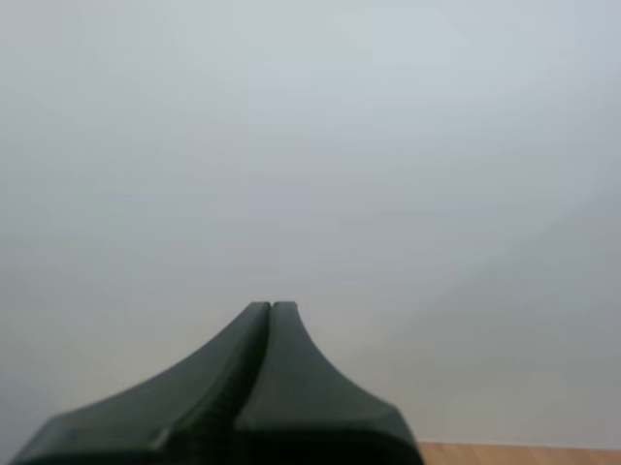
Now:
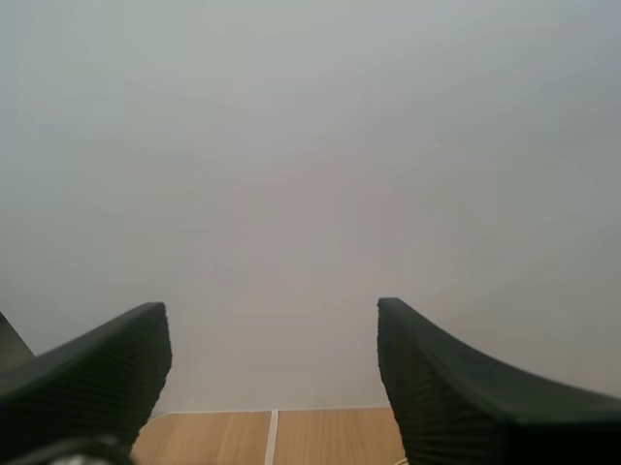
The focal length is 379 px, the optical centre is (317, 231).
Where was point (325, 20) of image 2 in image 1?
[317, 37]
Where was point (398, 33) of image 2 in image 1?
[367, 54]
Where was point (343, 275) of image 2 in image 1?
[304, 251]
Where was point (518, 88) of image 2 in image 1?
[450, 105]
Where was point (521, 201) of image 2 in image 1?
[455, 197]
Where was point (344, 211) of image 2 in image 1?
[313, 188]
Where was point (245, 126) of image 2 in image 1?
[245, 104]
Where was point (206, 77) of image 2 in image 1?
[223, 63]
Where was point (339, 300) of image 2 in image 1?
[297, 278]
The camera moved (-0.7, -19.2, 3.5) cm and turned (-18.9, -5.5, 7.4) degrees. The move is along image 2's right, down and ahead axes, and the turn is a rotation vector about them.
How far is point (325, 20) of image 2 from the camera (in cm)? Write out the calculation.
Match in image 1: (317, 37)
Lens distortion: small
Corrected for the turn = (317, 37) rotated by (18.9, 5.5, -7.4) degrees = (317, -162)
Shift in y = -162 - 20 = -182 px
Pixels from centre = -162 - 231 = -393 px
Depth = (focal length × move down - pixels from centre × move ahead) / shift = (379 × (-19.2) - (-393) × 3.5) / (-182) = (-7276.8 - (-1375.5)) / (-182) = -5901.3 / (-182) = 32.4 cm
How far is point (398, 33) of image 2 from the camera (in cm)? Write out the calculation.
Match in image 1: (367, 54)
Lens distortion: small
Corrected for the turn = (367, 54) rotated by (18.9, 5.5, -7.4) degrees = (384, -149)
Shift in y = -149 - 33 = -182 px
Pixels from centre = -149 - 231 = -380 px
Depth = (focal length × move down - pixels from centre × move ahead) / shift = (379 × (-19.2) - (-380) × 3.5) / (-182) = (-7276.8 - (-1330)) / (-182) = -5946.8 / (-182) = 32.7 cm
